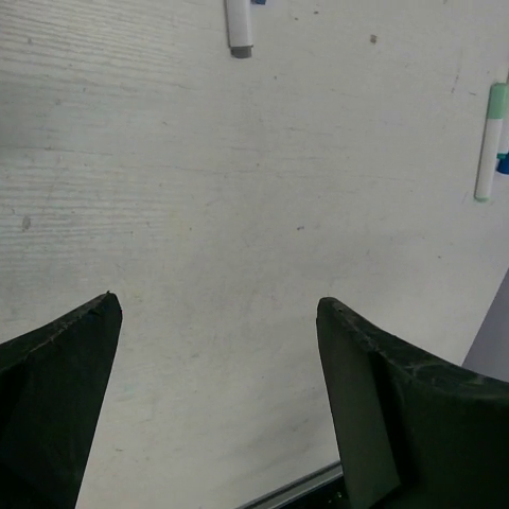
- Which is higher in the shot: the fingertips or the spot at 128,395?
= the fingertips
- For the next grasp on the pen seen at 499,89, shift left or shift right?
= right
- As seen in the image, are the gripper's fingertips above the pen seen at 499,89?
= no
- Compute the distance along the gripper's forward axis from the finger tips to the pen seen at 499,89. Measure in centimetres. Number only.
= 27.8
